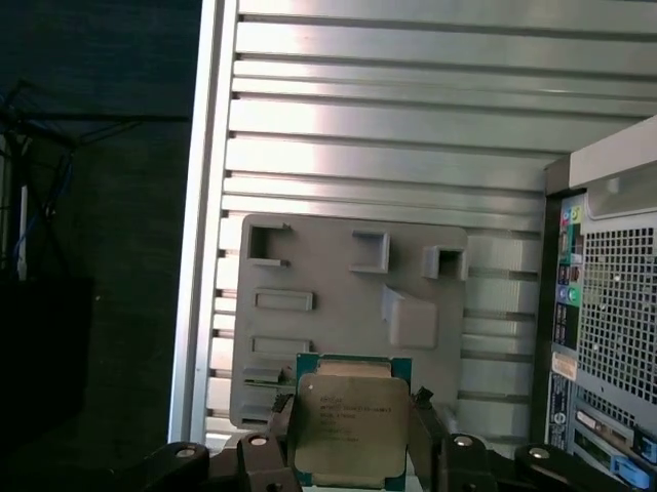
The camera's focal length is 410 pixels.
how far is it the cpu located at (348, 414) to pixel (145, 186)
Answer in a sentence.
The actual distance between the cpu located at (348, 414) and pixel (145, 186) is close to 1257 millimetres.

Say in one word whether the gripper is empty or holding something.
Holding

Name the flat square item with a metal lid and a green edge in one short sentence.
It is a computer processor chip.

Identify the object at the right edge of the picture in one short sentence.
It is a desktop computer case with its ports showing.

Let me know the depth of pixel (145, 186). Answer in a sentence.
The camera's distance to pixel (145, 186) comes out to 1246 millimetres.

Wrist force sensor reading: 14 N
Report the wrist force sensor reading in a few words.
14 N

